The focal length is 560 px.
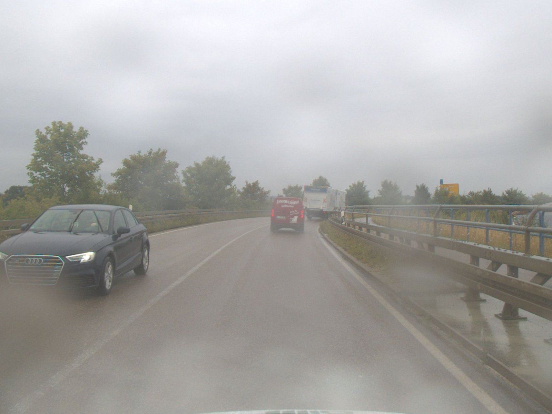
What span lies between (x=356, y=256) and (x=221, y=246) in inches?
251

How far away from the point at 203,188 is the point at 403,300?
4755 centimetres

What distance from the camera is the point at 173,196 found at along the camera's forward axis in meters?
42.3

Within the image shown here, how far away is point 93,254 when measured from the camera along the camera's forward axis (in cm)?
927

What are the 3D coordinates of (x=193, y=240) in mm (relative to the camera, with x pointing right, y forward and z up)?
(-3473, 23513, -1362)

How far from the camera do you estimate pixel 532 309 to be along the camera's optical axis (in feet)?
19.5

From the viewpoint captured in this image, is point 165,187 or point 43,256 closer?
point 43,256

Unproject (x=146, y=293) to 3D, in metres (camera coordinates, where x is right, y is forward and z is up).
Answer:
(-2.22, 9.57, -1.42)

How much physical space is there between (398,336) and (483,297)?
92.3 inches

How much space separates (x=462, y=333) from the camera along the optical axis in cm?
652

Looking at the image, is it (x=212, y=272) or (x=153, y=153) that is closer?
(x=212, y=272)

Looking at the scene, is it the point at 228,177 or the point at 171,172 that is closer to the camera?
the point at 171,172

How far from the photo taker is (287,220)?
29.7m

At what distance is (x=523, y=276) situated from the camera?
705 centimetres

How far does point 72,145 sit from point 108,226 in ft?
61.9

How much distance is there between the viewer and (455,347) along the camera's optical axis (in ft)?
20.2

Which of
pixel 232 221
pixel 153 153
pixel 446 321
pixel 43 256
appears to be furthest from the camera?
pixel 232 221

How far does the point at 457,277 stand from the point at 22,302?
6.73 m

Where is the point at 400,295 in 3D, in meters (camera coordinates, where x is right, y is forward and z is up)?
(2.15, 9.67, -1.46)

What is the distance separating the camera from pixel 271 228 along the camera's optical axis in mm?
29897

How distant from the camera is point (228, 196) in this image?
57336 mm

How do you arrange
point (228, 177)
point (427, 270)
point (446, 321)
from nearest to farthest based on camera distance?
point (446, 321), point (427, 270), point (228, 177)

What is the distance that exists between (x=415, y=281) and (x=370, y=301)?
5.55 feet
